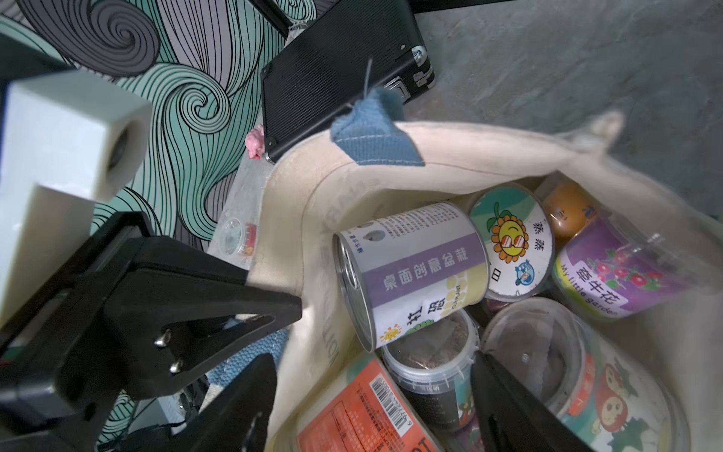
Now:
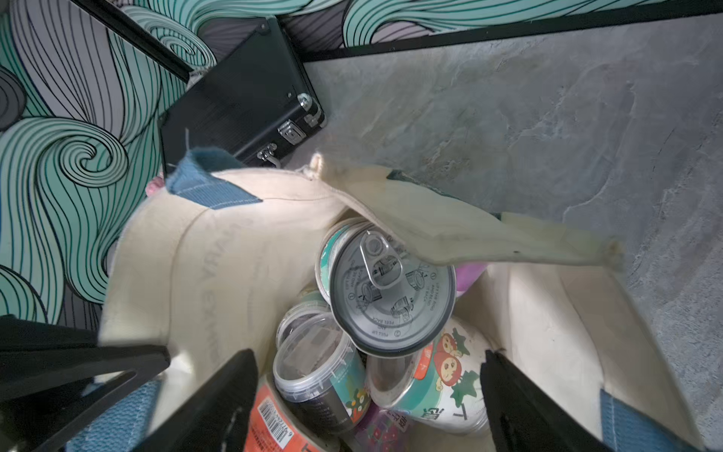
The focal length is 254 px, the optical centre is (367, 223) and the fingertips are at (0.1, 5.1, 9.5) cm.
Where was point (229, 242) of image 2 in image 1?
[350, 200]
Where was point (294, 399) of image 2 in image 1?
[412, 388]
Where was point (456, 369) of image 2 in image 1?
[622, 413]
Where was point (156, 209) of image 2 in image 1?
[305, 154]
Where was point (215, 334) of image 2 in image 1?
[327, 291]
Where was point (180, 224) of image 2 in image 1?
[319, 173]
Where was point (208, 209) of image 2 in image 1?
[351, 162]
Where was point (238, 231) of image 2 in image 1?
[361, 190]
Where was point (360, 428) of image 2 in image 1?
[463, 431]
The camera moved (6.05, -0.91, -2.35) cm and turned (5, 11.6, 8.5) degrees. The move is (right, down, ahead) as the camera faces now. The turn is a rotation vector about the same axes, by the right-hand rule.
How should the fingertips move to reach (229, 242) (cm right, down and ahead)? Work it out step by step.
Match in image 1: (350, 200)
Lens distortion: small
Without the rotation = (350, 200) rotated by (-5, -11.6, -8.5) degrees = (296, 229)
Disparity in x = 296 − 229 = 67 px
Pixels from centre = 296 − 367 = -71 px
Depth = (focal length × move right − pixels from centre × move ahead) / disparity = (254 × 6.05 − (-71) × (-2.35)) / 67 = (1536.7 − 166.85) / 67 = 1369.85 / 67 = 20.4 cm
Right of the camera = (x − centre x) × depth / focal length = (229 − 367) × 20.4 / 254 = -11.1 cm
Down from the camera = (y − centre y) × depth / focal length = (242 − 223) × 20.4 / 254 = 1.5 cm
Offset = (right, down, depth) − fingertips = (-11.1, 1.5, 20.4) − (0.1, 5.1, 9.5) = (-11.2, -3.6, 10.9) cm
Between the fingers? no
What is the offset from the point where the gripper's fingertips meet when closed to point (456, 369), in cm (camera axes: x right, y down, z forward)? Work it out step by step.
Match in image 1: (622, 413)
Lens distortion: small
Without the rotation = (622, 413) rotated by (-5, -11.6, -8.5) degrees = (568, 380)
Disparity in x = 568 − 456 = 112 px
Pixels from centre = 568 − 367 = 201 px
Depth = (focal length × move right − pixels from centre × move ahead) / disparity = (254 × 6.05 − 201 × (-2.35)) / 112 = (1536.7 − (-472.35)) / 112 = 2009.05 / 112 = 17.9 cm
Right of the camera ≈ 6.3 cm
Down from the camera ≈ 9.6 cm
Offset = (right, down, depth) − fingertips = (6.3, 9.6, 17.9) − (0.1, 5.1, 9.5) = (6.2, 4.5, 8.4) cm
Between the fingers? no
